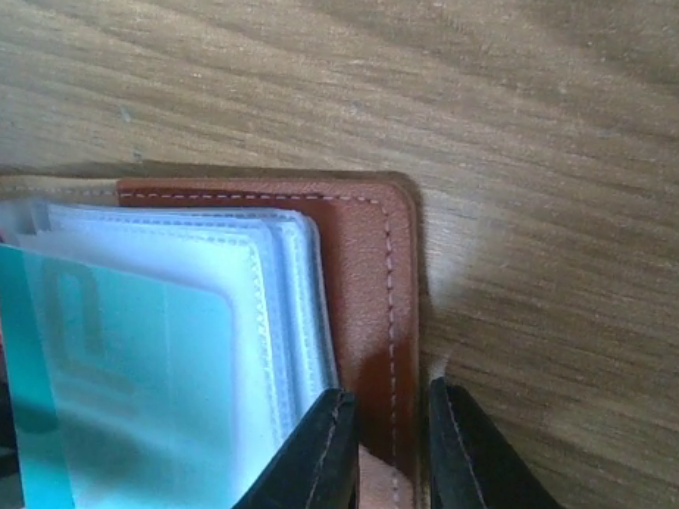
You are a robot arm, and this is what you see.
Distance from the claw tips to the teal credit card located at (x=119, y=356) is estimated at 2.1 inches.
